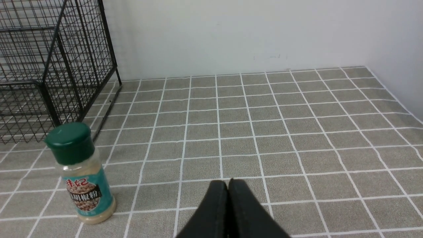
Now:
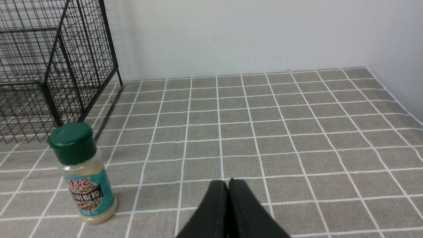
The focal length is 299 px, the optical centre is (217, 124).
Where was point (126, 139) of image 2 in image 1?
[125, 139]
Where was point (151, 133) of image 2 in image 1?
[150, 132]
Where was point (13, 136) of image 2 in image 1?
[11, 136]
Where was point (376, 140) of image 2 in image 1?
[376, 139]
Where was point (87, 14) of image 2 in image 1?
[85, 13]
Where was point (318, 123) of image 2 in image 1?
[317, 122]
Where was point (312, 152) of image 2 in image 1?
[311, 152]
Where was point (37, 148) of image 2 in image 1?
[35, 148]
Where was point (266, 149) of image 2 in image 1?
[265, 149]
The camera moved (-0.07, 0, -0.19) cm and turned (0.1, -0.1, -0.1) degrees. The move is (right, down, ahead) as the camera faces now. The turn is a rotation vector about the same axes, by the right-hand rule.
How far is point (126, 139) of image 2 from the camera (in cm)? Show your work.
In image 1: (125, 139)
Lens distortion: small
Without the rotation = (125, 139) rotated by (-0.1, 0.1, 0.1) degrees = (126, 139)
Parallax in x = 126 - 126 = 0 px, too small to triangulate
Depth ~ 42.1 cm
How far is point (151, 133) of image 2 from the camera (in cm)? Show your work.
In image 1: (150, 132)
Lens distortion: small
Without the rotation = (150, 132) rotated by (-0.1, 0.1, 0.1) degrees = (151, 132)
Parallax in y = 132 - 133 = -1 px, too small to triangulate
Depth ~ 43.0 cm
